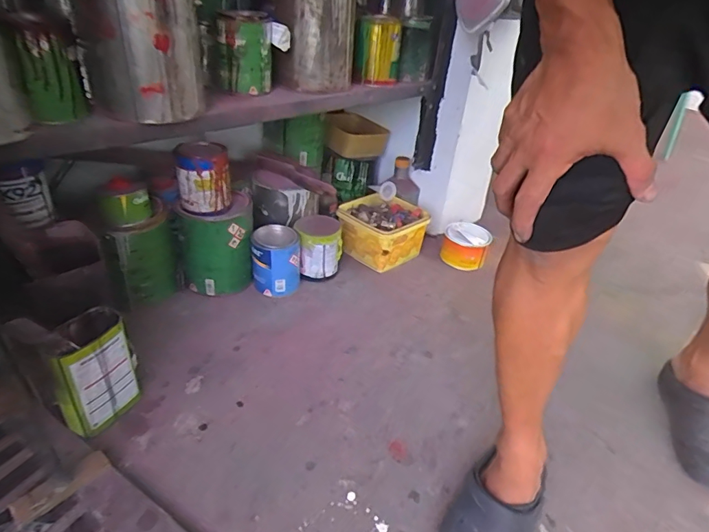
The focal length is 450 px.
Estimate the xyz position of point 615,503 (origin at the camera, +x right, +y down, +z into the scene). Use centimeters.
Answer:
(39.2, 35.6, 68.0)

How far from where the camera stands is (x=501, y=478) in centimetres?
60.5

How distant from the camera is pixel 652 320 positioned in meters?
1.173

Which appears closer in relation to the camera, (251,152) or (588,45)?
(588,45)

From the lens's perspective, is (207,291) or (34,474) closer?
(34,474)

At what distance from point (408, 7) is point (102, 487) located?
3.771 ft

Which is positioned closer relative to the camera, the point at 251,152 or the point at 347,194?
the point at 251,152

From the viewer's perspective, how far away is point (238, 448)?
73.1 centimetres

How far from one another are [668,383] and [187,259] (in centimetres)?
102.4

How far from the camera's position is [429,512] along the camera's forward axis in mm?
663

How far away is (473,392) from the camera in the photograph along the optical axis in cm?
84.7

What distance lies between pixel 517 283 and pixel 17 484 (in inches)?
30.13

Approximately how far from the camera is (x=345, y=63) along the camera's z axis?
94.8 centimetres

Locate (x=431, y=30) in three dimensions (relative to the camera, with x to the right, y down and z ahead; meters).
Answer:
(0.179, -0.551, 1.063)

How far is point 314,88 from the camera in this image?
3.148 ft

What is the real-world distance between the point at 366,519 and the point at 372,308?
47.1 cm

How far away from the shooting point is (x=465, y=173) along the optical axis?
1243 millimetres

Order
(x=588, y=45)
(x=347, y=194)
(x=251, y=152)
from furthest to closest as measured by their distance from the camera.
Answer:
(x=347, y=194), (x=251, y=152), (x=588, y=45)

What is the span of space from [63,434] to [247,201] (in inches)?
22.21

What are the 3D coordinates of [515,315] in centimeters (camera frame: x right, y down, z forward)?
(17.9, 5.5, 50.5)

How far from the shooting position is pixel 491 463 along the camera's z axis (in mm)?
680

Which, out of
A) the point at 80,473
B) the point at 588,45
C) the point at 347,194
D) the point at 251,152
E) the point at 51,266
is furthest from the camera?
the point at 347,194

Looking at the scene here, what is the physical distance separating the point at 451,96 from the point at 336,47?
0.361 metres
